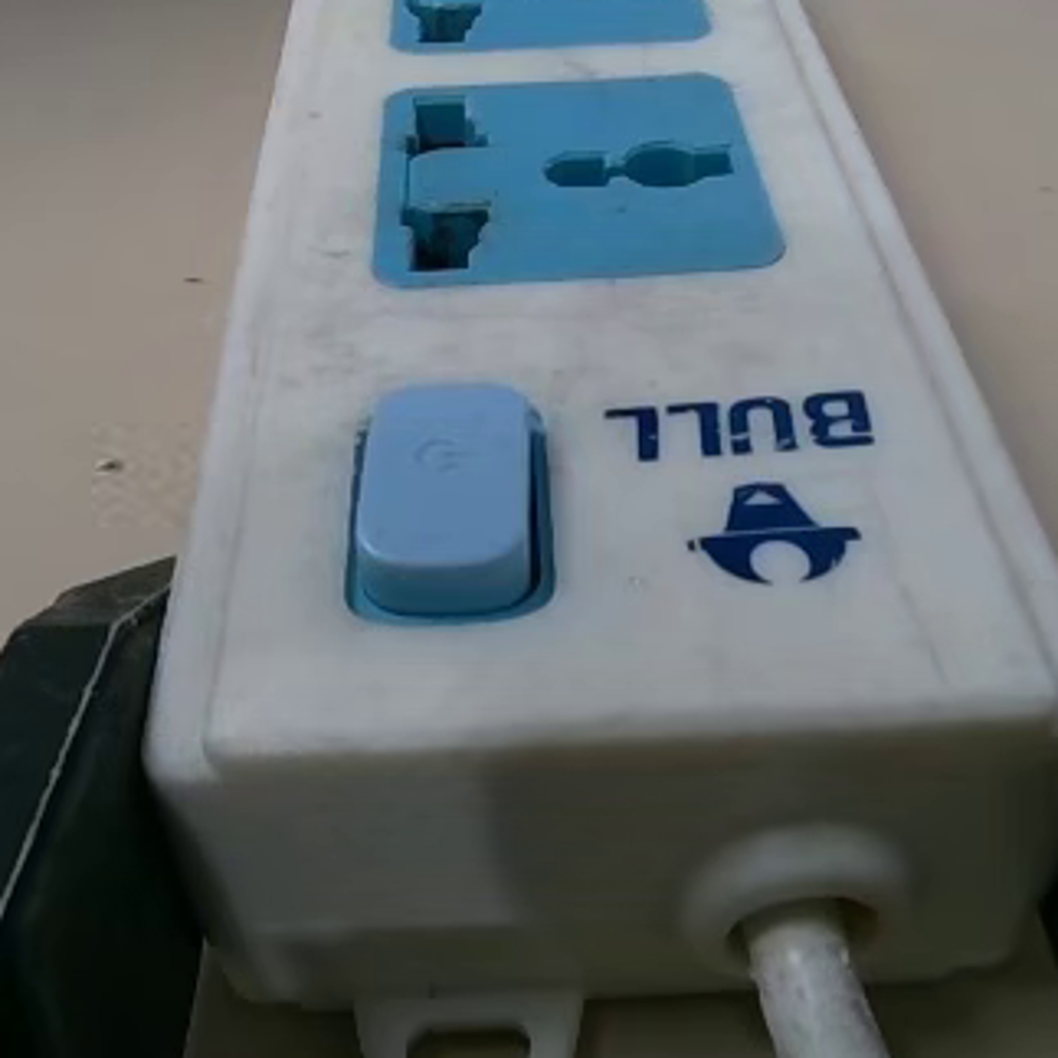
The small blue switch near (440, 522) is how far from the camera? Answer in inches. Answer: Approximately 3.0 in.
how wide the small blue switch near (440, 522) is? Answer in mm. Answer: Close to 11 mm.
